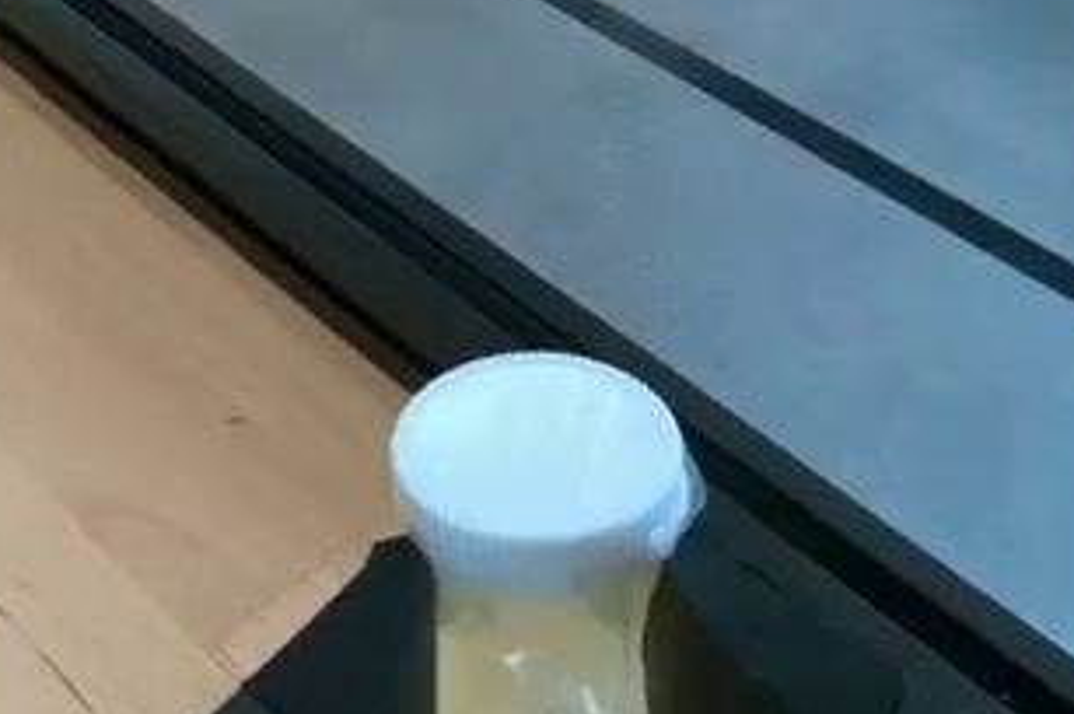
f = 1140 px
**Question:** Measure the width of the white cap from the image. [cm] Roughly is fine. Digits only.
**Answer:** 3

**Question:** How far back from the lens is the white cap, in cm? Roughly is fine. Digits only.
**Answer:** 10

